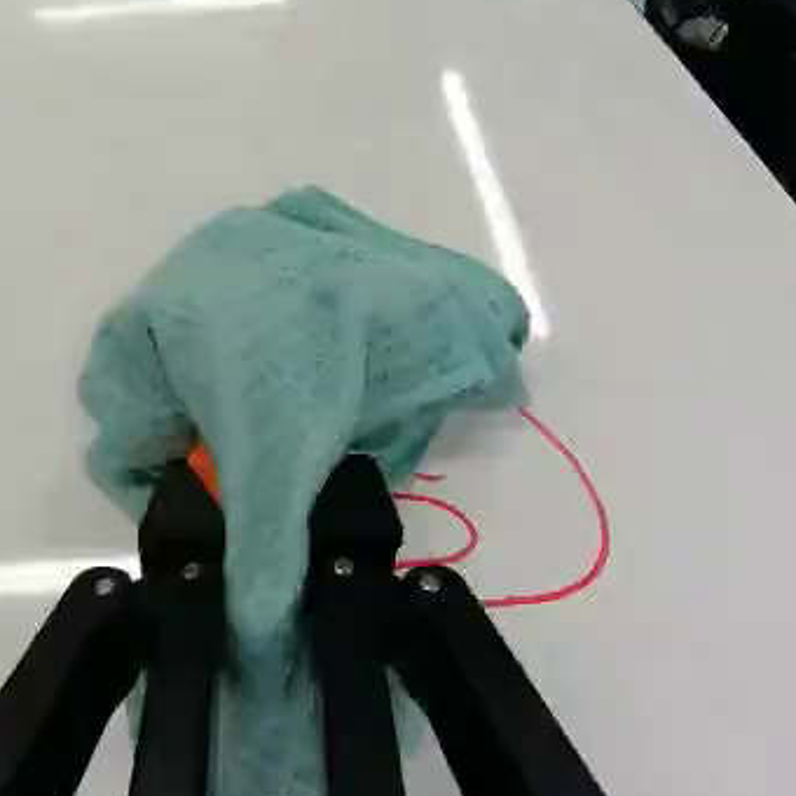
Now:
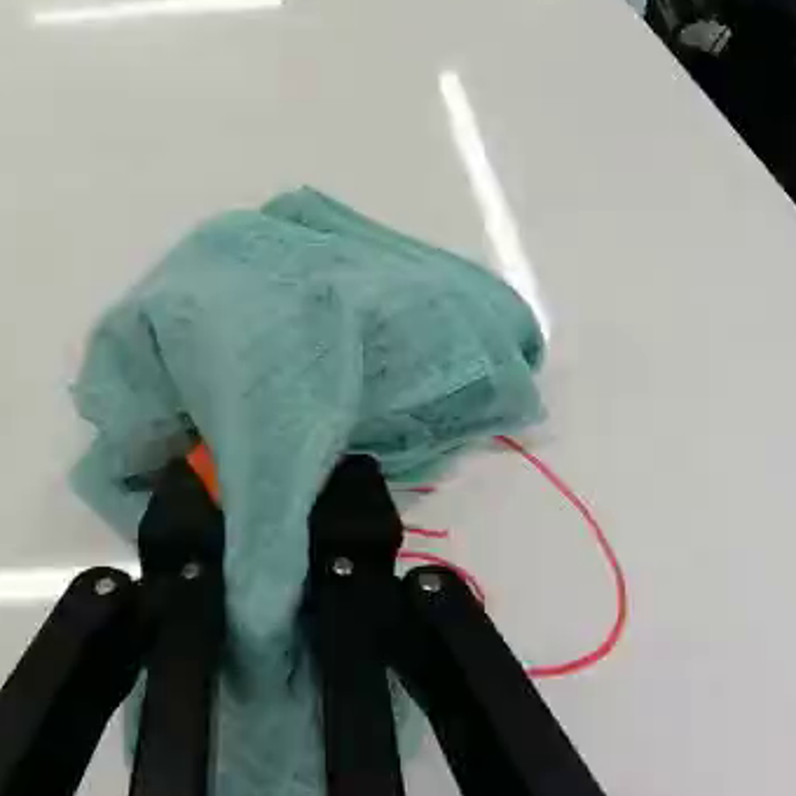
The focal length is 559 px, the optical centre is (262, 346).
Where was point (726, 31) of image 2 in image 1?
[723, 27]
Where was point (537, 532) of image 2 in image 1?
[526, 476]
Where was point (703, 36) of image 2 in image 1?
[701, 32]
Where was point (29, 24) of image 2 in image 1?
[38, 20]
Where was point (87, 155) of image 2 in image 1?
[101, 134]
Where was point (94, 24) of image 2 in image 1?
[107, 11]
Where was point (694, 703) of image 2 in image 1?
[671, 629]
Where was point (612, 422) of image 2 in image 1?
[598, 378]
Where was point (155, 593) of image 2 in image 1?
on the gripper
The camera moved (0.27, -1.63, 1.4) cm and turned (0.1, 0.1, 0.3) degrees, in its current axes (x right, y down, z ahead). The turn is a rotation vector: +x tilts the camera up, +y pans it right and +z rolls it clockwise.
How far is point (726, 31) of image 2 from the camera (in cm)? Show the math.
Same point in image 1: (723, 27)
Lens distortion: too large to triangulate
Estimated depth ≈ 93.0 cm
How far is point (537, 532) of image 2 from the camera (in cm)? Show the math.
Same point in image 1: (526, 476)
Lens distortion: small
Corrected for the turn = (526, 476) rotated by (-0.1, -0.1, -0.3) degrees = (526, 476)
Parallax in y = 476 - 532 = -56 px
Pixels from centre = 476 - 346 = 130 px
Depth = (focal length × move down - pixels from centre × move ahead) / parallax = (559 × (-1.63) - 130 × 1.4) / (-56) = (-911.17 - 182) / (-56) = -1093.17 / (-56) = 19.5 cm
